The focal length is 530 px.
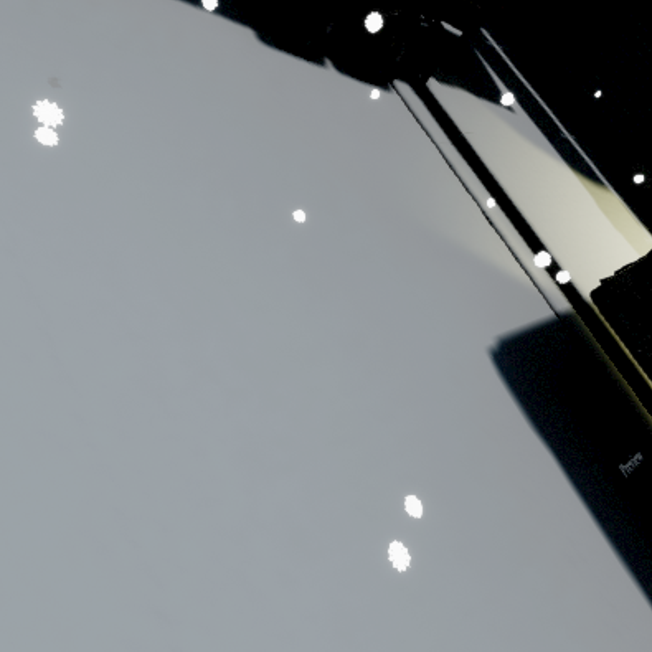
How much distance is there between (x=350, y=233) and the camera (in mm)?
5881

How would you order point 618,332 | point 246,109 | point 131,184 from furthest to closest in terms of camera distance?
point 246,109 > point 618,332 > point 131,184

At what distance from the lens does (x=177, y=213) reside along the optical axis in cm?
456

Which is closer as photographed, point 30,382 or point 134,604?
point 134,604

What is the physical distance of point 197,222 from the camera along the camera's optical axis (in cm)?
464

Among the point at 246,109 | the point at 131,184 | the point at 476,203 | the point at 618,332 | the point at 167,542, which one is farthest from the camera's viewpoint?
the point at 476,203

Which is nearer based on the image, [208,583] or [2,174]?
[208,583]

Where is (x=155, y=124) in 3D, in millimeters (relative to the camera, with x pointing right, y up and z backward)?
(-1645, 1916, -5033)

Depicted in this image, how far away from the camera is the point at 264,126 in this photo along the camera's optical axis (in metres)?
6.05

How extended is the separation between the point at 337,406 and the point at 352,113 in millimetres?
4640

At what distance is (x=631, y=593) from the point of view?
17.4 ft

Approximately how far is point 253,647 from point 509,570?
2493 mm

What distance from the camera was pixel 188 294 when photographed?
4.14m

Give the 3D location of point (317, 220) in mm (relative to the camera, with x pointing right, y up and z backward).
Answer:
(-118, 1094, -5673)

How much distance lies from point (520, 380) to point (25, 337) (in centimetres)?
510

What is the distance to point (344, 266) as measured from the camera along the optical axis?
5.51m

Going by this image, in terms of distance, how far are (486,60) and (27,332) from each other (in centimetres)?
1066

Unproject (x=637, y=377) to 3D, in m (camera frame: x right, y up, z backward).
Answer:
(3.98, -0.70, -7.40)

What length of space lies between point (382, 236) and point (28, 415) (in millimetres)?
4313

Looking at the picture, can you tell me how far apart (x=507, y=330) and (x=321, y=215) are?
2665 millimetres

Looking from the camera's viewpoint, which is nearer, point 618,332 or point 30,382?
point 30,382

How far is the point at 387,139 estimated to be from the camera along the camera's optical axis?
757 cm

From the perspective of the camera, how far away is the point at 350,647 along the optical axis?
3346mm
